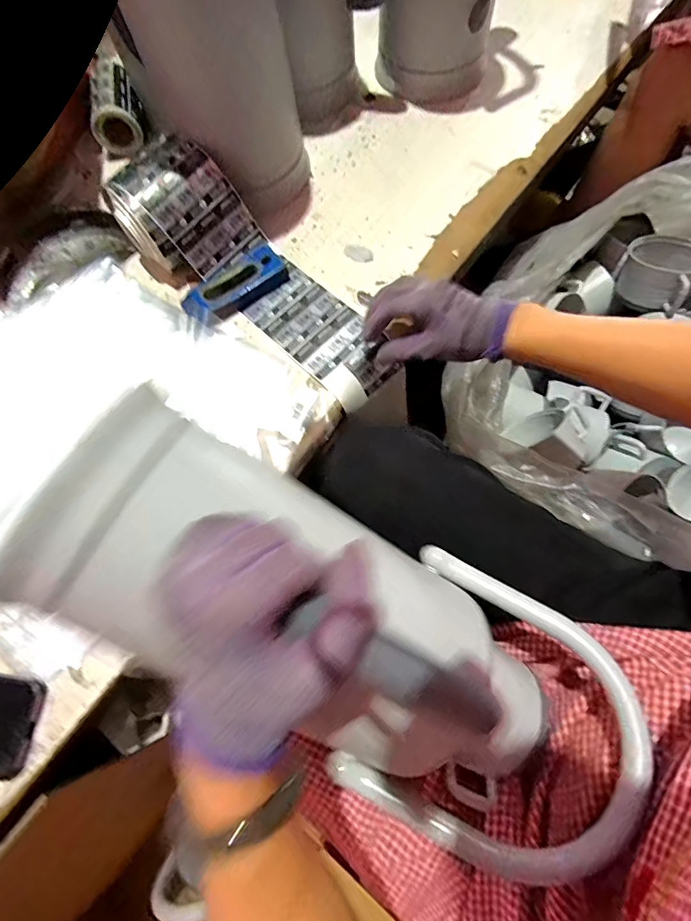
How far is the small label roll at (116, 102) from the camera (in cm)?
67.1
